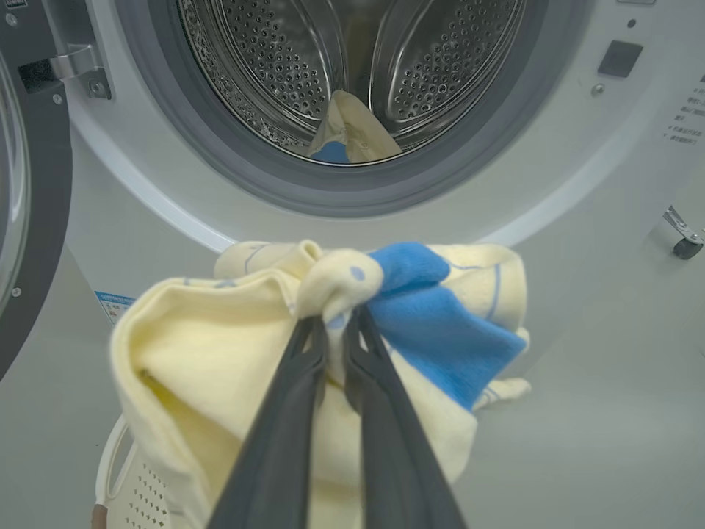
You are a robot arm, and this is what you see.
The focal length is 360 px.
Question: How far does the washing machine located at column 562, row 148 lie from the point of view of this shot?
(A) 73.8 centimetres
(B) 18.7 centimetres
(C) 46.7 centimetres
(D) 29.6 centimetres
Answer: D

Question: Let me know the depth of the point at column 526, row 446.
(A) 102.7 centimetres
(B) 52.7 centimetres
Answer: B

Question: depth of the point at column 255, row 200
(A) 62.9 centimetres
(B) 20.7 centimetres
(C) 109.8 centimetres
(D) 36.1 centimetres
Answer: D

